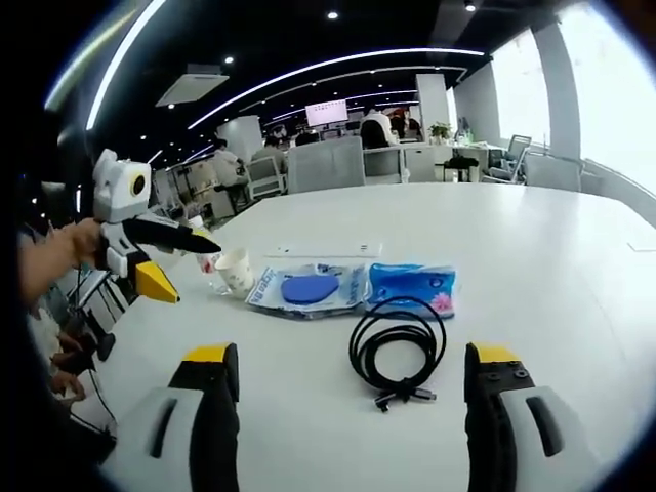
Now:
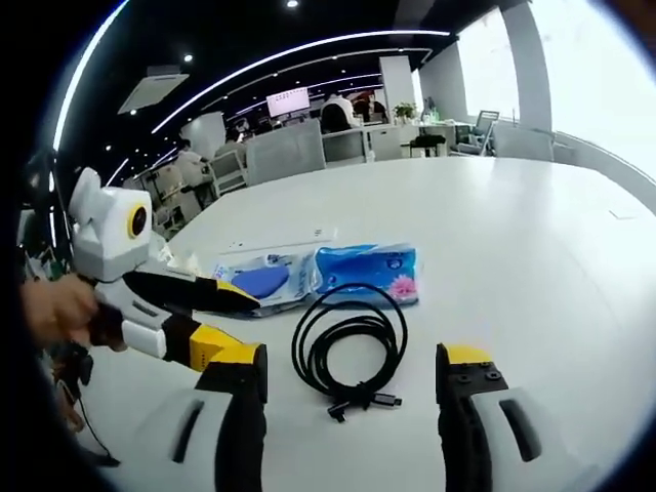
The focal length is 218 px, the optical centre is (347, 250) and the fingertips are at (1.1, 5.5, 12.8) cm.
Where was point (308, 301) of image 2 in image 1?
[358, 309]
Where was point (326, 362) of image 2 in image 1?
[374, 360]
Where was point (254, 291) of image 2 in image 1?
[306, 296]
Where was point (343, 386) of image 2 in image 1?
[389, 381]
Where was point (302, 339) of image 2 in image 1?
[357, 341]
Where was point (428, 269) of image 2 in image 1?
[466, 290]
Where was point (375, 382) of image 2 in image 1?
[416, 379]
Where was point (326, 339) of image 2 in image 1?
[375, 342]
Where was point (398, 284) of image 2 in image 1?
[437, 300]
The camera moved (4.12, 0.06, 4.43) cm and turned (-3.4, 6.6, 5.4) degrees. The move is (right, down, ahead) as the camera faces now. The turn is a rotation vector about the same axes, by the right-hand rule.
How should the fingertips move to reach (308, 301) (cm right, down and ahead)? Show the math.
Same point in image 1: (358, 309)
Lens distortion: too large to triangulate
Estimated depth ≈ 29.9 cm
Right of the camera ≈ -5.6 cm
Down from the camera ≈ 7.3 cm
Offset = (right, down, depth) - fingertips = (-5.6, 7.3, 29.9) - (1.1, 5.5, 12.8) = (-6.7, 1.8, 17.1) cm
Between the fingers? no
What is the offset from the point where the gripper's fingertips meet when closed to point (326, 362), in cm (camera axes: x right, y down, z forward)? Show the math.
Same point in image 1: (374, 360)
Lens distortion: too large to triangulate
Estimated depth ≈ 21.3 cm
Right of the camera ≈ -2.3 cm
Down from the camera ≈ 12.2 cm
Offset = (right, down, depth) - fingertips = (-2.3, 12.2, 21.3) - (1.1, 5.5, 12.8) = (-3.4, 6.7, 8.5) cm
Between the fingers? no
